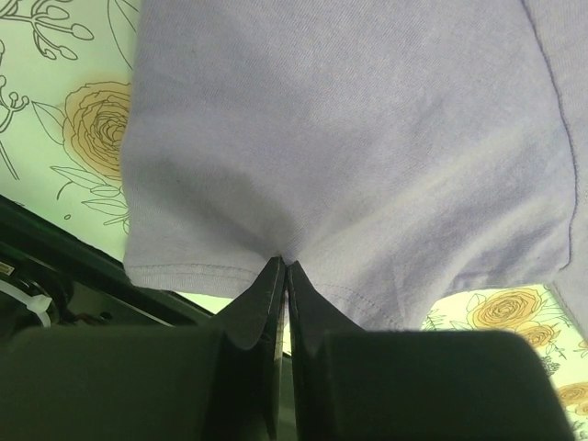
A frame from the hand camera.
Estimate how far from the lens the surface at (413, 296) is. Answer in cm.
17.4
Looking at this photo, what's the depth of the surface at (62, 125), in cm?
12.4
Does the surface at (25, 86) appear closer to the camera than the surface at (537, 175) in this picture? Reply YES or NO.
YES
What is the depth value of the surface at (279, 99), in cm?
12.1
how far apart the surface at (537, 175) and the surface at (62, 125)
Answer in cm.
17.9
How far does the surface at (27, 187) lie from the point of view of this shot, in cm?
13.9
